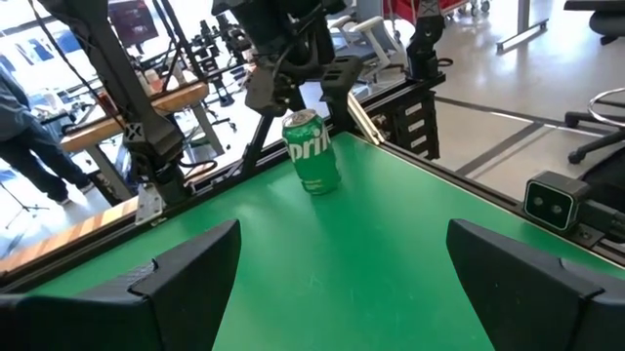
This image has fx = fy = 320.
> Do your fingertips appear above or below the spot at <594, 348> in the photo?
above
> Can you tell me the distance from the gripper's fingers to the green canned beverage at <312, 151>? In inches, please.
15
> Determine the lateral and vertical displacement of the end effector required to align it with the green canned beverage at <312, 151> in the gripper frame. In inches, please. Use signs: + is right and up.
(-1, -3)
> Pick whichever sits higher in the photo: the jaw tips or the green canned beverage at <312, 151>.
the green canned beverage at <312, 151>
